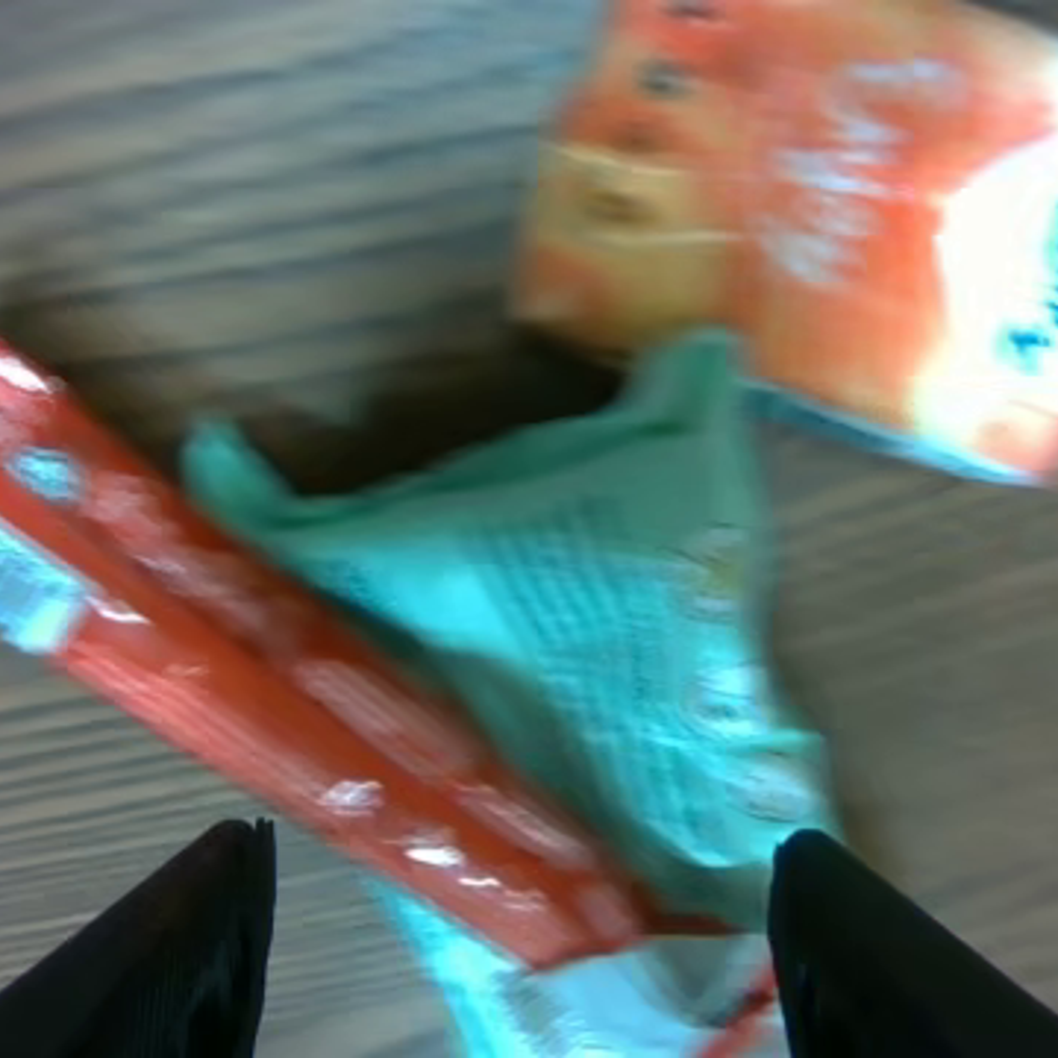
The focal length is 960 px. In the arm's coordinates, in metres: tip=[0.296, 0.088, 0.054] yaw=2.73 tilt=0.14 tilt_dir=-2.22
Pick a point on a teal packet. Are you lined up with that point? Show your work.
Teal packet: at (548, 568)
Going straight down, the gripper lands at: (520, 715)
Gap right in the picture ~ 0.003 m
Gap up in the picture ~ 0.021 m
Picture right, in the arm's axes = (cos(yaw), sin(yaw)) = (cos(2.73), sin(2.73)) = (-0.916, 0.400)
Picture up, in the arm's axes = (-sin(yaw), cos(yaw)) = (-0.400, -0.916)
Move = gap right * picture right + gap up * picture up = 0.003 * (-0.916, 0.400) + 0.021 * (-0.400, -0.916) = (-0.011, -0.018) m
New position = tip + move = (0.296, 0.088) + (-0.011, -0.018) = (0.285, 0.070) m
Distance to move = sqrt((-0.011)**2 + (-0.018)**2) = 0.021 m
Lined up (within 0.02 m)? 0.021 >= 0.02, so no
